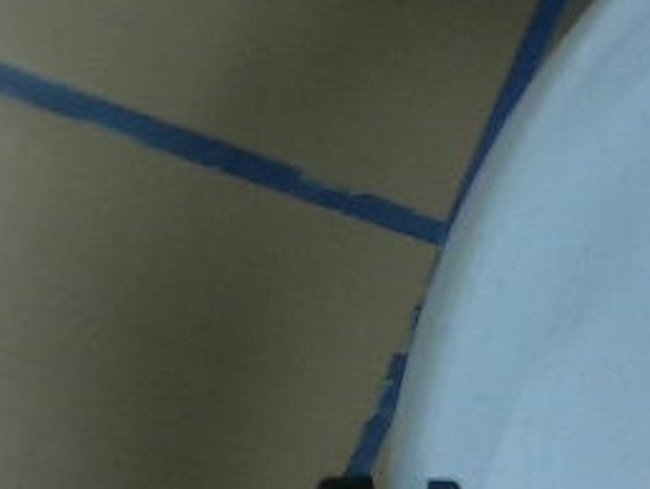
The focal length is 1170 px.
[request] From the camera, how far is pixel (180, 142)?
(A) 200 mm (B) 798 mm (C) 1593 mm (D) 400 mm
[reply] (D)
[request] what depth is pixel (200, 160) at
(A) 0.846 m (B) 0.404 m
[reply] (B)
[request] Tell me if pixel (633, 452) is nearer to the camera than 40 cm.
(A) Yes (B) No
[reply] (A)
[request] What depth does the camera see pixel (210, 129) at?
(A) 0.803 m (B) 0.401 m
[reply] (B)
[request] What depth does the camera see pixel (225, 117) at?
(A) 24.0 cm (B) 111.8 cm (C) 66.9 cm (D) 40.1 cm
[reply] (D)
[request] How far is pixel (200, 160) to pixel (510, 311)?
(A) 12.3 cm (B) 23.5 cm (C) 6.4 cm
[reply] (B)
